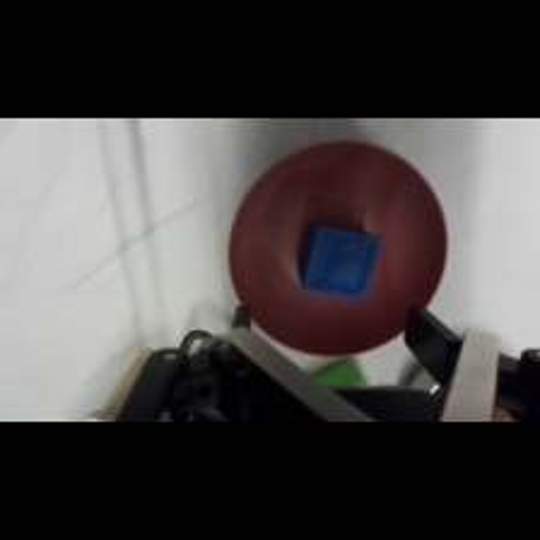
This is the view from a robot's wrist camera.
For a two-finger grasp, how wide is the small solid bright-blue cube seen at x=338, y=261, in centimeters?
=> 5.9 cm
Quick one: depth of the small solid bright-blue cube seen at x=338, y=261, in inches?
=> 10.0 in
